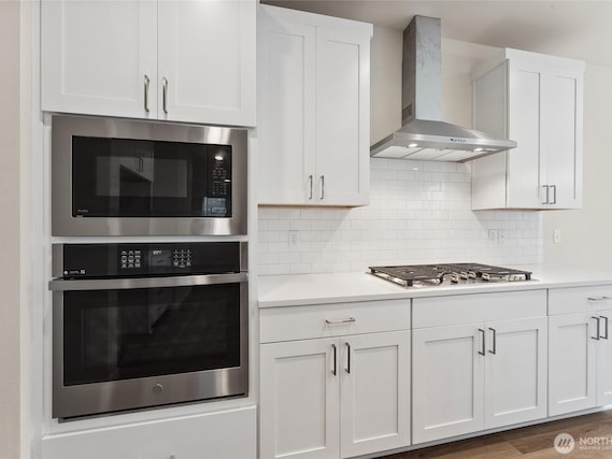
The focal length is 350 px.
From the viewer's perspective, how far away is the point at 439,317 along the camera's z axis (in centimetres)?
178

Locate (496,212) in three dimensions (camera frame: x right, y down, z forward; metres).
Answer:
(1.49, -0.13, 2.72)

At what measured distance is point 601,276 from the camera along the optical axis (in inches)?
85.8

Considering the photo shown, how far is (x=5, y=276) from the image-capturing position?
1224 millimetres

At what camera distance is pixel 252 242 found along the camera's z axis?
5.07 ft

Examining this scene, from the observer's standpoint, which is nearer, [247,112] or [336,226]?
[247,112]

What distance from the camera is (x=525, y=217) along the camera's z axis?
2.79 m

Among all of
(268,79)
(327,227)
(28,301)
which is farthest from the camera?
(327,227)

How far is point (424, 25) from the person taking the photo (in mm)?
2295

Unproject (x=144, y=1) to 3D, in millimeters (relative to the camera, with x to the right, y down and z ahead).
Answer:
(-647, -915, 1408)

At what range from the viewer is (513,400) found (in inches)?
76.3

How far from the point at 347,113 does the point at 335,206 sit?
0.59 metres

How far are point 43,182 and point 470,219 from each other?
2611 mm

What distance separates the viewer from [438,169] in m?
2.58

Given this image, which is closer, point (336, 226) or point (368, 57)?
point (368, 57)

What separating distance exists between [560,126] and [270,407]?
2.64 metres

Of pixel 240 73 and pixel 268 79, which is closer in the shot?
pixel 240 73

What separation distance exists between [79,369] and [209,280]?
593mm

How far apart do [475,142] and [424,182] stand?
533 mm

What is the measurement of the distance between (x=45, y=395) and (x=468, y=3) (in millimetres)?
2987

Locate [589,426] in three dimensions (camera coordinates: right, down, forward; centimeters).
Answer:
(175, 121, 214)

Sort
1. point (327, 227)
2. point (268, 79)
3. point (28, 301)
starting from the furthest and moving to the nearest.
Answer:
point (327, 227), point (268, 79), point (28, 301)

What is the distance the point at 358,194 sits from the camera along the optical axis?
2.03 m
